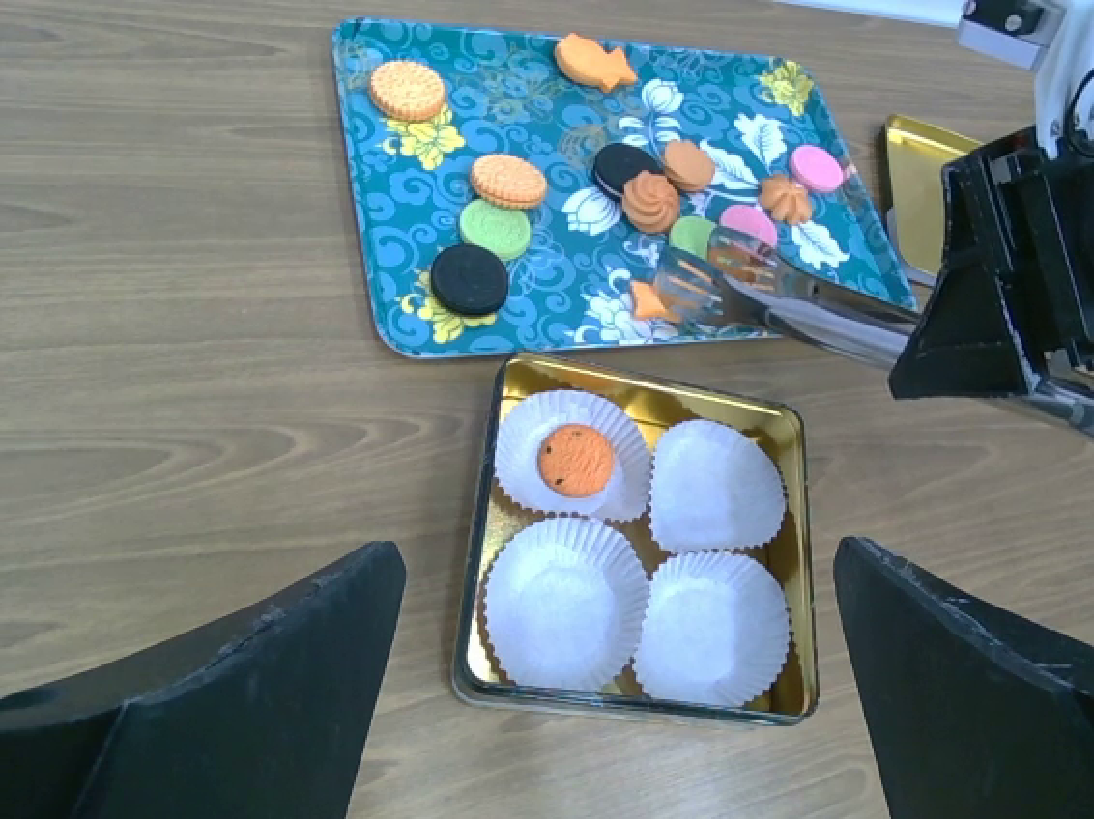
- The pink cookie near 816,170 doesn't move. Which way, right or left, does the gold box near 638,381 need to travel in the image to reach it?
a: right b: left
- a
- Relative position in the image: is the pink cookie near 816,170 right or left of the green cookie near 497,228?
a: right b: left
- a
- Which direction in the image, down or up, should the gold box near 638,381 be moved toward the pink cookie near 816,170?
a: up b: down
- a
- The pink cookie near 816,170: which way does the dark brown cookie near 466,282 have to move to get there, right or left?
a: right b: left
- a
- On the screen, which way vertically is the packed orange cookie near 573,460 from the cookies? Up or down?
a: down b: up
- a
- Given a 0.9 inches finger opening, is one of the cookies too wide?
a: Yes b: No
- a
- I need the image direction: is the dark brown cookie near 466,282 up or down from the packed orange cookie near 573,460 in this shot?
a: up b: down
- a
